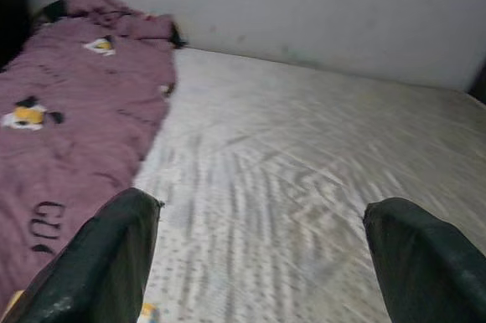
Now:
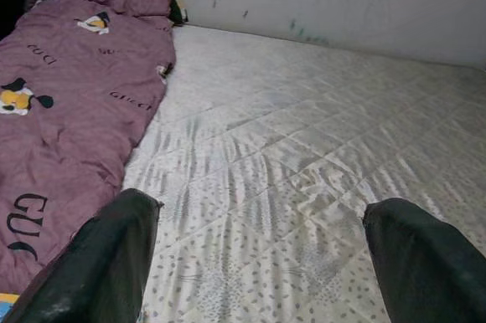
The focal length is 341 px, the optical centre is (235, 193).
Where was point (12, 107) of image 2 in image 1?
[26, 122]
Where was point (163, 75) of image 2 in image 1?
[166, 94]
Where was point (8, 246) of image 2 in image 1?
[31, 248]
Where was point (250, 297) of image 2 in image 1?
[253, 297]
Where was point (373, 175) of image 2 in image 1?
[363, 187]
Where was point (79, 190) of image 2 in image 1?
[93, 198]
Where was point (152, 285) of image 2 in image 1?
[161, 286]
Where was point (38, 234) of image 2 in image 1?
[57, 238]
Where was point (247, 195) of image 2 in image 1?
[247, 205]
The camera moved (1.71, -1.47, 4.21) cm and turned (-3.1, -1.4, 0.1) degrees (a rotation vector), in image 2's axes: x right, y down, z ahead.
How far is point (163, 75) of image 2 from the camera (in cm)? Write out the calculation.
In image 1: (166, 94)
Lens distortion: small
With the camera's turn undone = (166, 94) rotated by (3.1, 1.4, -0.1) degrees = (173, 74)
Shift in x = 173 − 163 = 10 px
Pixels from centre = 173 − 235 = -62 px
Depth = (focal length × move right − pixels from centre × move ahead) / shift = (341 × 1.71 − (-62) × 4.21) / 10 = (583.11 − (-261.02)) / 10 = 844.13 / 10 = 84.4 cm
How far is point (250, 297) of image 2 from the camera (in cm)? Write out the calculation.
In image 1: (253, 297)
Lens distortion: small
With the camera's turn undone = (253, 297) rotated by (3.1, 1.4, -0.1) degrees = (261, 277)
Shift in y = 277 − 297 = -20 px
Pixels from centre = 277 − 193 = 84 px
Depth = (focal length × move down − pixels from centre × move ahead) / shift = (341 × (-1.47) − 84 × 4.21) / (-20) = (-501.27 − 353.64) / (-20) = -854.91 / (-20) = 42.7 cm
